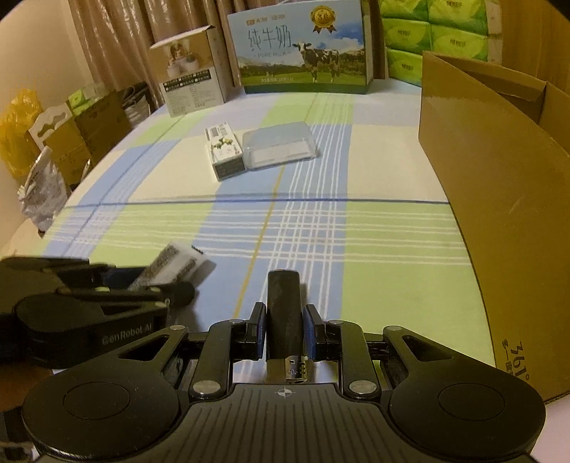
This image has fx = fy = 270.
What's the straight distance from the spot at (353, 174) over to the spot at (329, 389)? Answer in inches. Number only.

10.2

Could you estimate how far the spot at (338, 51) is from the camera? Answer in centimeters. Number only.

39.1

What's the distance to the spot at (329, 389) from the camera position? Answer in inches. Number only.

2.3

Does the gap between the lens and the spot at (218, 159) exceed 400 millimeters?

Nope.

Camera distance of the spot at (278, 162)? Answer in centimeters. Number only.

31.3

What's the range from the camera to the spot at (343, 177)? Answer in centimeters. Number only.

27.8

